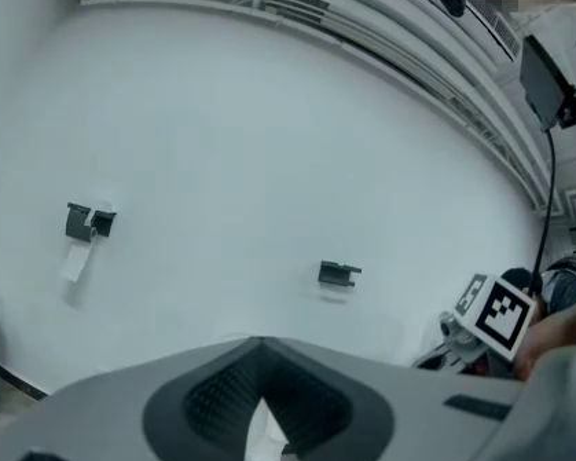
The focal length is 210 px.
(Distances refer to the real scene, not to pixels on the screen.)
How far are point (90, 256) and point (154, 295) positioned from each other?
0.35 m

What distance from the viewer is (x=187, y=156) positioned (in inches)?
33.31

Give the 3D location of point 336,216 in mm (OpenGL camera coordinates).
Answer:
(244, 70, -1048)

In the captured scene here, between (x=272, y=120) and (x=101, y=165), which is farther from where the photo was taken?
(x=272, y=120)

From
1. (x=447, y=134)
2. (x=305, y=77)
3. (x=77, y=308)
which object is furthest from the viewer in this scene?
(x=447, y=134)

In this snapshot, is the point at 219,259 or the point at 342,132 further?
the point at 342,132

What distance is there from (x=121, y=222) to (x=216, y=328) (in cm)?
62.1

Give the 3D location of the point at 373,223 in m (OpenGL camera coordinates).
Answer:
(0.471, 0.039, -1.119)

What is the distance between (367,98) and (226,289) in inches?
57.08

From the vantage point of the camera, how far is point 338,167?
1.09m

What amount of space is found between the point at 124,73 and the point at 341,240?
1479 millimetres

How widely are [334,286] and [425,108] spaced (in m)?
1.66

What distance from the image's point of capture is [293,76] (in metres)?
1.07

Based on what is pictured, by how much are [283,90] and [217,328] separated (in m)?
1.26

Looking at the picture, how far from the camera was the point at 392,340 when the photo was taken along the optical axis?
1088 mm

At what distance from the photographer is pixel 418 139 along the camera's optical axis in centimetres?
135.3

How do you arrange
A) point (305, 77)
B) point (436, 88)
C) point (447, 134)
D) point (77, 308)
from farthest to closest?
point (447, 134), point (436, 88), point (305, 77), point (77, 308)

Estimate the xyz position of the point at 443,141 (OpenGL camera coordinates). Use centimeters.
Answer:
(130.2, 74.0, -147.1)

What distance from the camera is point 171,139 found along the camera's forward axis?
0.83 m

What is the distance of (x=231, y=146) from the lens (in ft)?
3.00

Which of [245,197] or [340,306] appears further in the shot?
[340,306]

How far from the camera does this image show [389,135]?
4.109 ft

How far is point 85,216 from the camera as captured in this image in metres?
0.59
